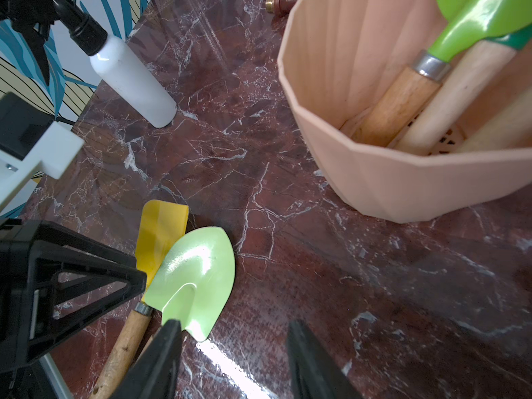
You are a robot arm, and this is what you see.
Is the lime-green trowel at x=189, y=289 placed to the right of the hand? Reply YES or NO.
NO.
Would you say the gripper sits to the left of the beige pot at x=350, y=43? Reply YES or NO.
YES.
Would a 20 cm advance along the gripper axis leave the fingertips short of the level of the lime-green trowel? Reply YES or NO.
NO.
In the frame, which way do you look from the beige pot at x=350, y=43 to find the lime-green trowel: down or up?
down
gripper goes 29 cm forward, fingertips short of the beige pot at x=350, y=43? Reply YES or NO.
NO.
